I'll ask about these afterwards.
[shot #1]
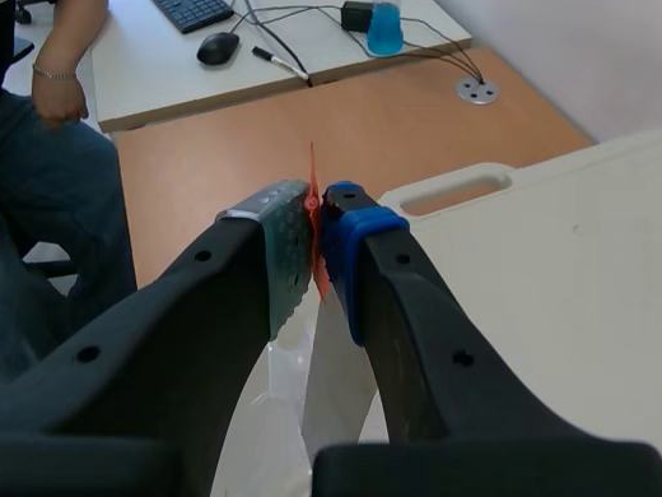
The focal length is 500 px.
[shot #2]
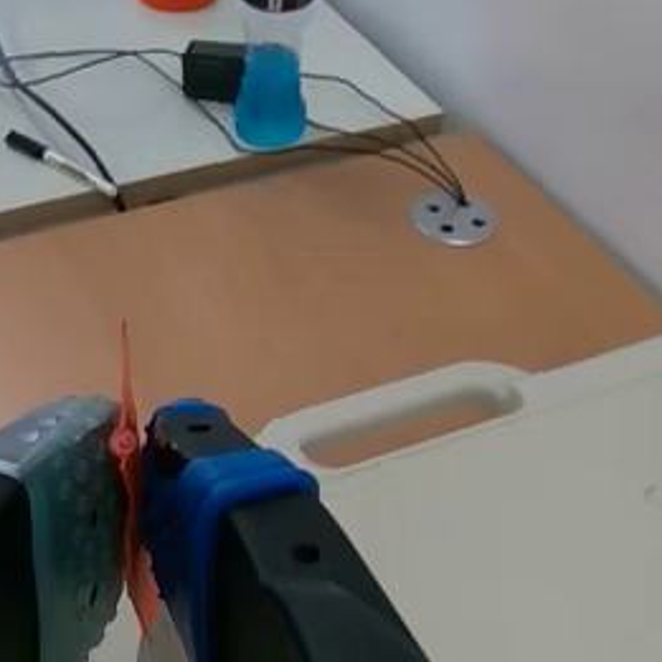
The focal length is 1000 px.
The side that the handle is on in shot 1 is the right.
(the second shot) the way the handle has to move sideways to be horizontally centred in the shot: left.
